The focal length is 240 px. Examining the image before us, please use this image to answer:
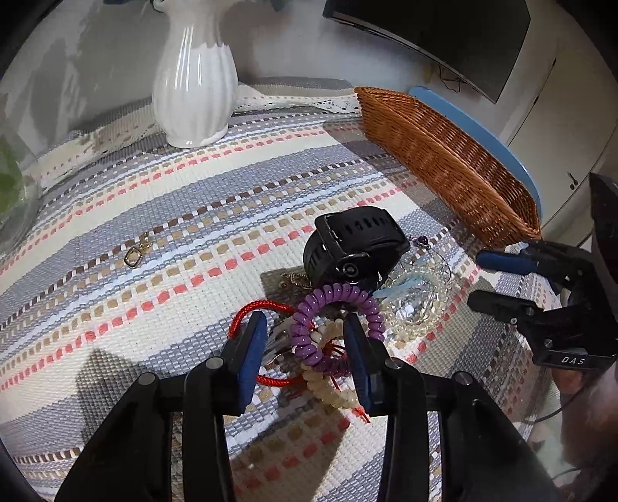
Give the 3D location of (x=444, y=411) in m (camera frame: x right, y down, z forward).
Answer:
(0.047, 0.053, 0.058)

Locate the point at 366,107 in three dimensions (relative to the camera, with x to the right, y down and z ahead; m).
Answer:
(0.073, -0.186, 0.246)

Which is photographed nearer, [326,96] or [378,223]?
[378,223]

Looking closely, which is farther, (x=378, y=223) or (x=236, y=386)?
(x=378, y=223)

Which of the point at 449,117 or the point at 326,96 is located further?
the point at 449,117

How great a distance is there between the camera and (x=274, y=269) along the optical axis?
15.9 cm

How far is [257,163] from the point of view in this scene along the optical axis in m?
0.218

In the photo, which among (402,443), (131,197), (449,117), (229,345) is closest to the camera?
(402,443)

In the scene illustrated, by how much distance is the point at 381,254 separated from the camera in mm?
119

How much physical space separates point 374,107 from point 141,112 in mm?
293

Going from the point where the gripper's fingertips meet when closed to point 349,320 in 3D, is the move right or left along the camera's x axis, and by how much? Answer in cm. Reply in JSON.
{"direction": "right", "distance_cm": 2.0}

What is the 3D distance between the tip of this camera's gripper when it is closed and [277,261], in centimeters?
5.0

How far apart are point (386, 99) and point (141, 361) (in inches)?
16.27

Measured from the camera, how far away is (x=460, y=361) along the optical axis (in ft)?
0.477

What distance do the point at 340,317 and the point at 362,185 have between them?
14.8 cm

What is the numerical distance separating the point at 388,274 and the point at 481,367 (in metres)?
0.122

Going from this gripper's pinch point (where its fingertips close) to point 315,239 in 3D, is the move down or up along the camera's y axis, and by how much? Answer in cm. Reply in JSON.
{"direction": "up", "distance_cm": 4.4}

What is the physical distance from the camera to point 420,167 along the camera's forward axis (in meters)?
0.250

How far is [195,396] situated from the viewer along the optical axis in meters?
0.061

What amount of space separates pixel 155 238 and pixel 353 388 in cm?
17.0

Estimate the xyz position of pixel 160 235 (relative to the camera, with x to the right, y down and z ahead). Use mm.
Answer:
(-110, -17, 153)

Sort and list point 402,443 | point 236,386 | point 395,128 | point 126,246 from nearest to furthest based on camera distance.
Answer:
point 402,443 → point 236,386 → point 126,246 → point 395,128

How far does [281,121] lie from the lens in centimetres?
27.6

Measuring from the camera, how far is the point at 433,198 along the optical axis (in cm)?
25.3

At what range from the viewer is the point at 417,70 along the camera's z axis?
431 mm

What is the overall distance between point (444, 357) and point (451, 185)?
18.5 cm

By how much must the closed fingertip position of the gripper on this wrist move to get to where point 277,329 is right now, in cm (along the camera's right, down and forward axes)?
(-1.8, 0.7, 0.5)
